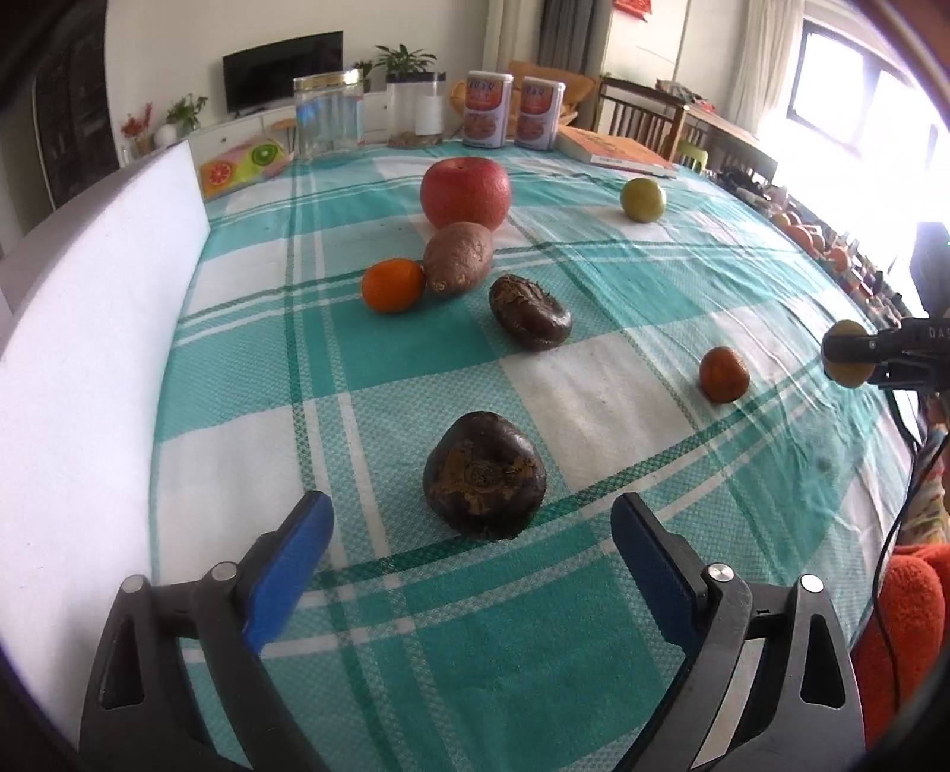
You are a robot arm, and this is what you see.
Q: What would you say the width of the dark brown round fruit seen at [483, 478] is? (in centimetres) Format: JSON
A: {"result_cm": 3.8}
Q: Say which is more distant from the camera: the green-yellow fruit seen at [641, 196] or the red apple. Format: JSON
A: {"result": "green-yellow fruit"}
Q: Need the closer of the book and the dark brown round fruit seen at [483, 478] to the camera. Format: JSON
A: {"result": "dark brown round fruit"}
